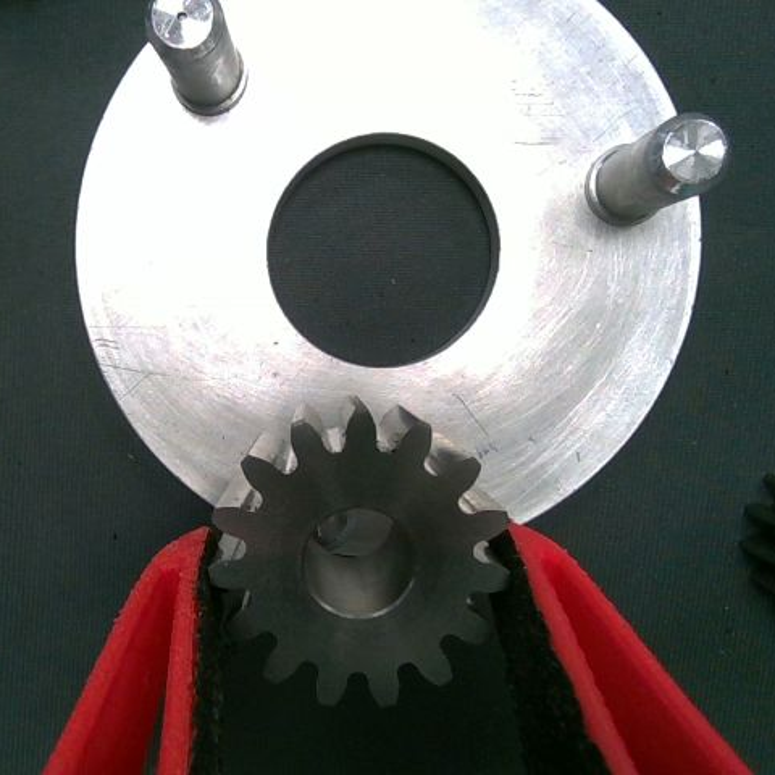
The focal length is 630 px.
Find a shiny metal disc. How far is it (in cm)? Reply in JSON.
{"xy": [523, 87], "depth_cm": 13.4}
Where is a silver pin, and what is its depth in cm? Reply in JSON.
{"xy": [677, 162], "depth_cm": 10.9}
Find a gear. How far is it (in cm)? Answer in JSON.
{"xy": [354, 549], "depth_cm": 9.7}
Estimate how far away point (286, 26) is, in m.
0.14
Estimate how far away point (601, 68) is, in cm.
13.3
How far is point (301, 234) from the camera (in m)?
0.14
